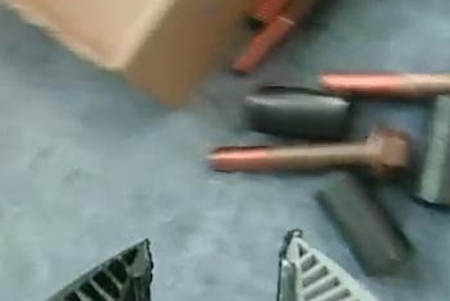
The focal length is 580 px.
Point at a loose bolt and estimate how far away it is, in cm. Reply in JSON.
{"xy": [307, 156], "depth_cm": 20.4}
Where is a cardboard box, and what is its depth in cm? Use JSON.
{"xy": [160, 40], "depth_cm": 20.7}
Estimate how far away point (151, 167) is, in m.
0.246
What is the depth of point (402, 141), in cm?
19.0
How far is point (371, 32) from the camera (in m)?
0.213
